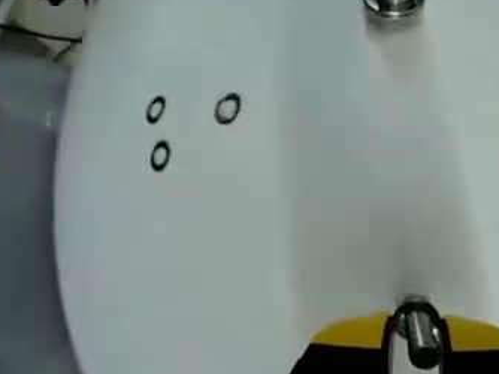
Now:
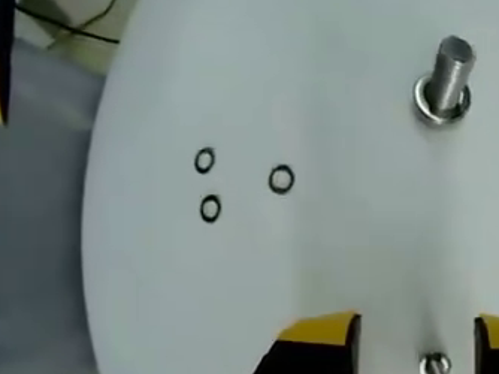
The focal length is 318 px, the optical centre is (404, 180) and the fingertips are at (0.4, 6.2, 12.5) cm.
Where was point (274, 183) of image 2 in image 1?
[220, 115]
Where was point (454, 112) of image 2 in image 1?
[408, 5]
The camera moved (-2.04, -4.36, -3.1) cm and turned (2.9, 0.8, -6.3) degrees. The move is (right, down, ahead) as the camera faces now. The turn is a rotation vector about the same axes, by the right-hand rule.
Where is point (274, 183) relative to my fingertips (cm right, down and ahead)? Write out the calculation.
Match in image 1: (220, 115)
Lens distortion: too large to triangulate
Depth by eye ≈ 19.1 cm
Right of the camera ≈ -8.3 cm
Down from the camera ≈ 0.2 cm
Offset = (right, down, depth) - fingertips = (-8.3, 0.2, 19.1) - (0.4, 6.2, 12.5) = (-8.7, -6.0, 6.6) cm
If I closed now, would that point be between the fingertips? no
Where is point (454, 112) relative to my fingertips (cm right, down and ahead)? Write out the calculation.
Match in image 1: (408, 5)
Lens distortion: too large to triangulate
Depth by eye ≈ 19.0 cm
Right of the camera ≈ 3.1 cm
Down from the camera ≈ -4.2 cm
Offset = (right, down, depth) - fingertips = (3.1, -4.2, 19.0) - (0.4, 6.2, 12.5) = (2.7, -10.4, 6.5) cm
If I closed now, would that point be between the fingertips? no
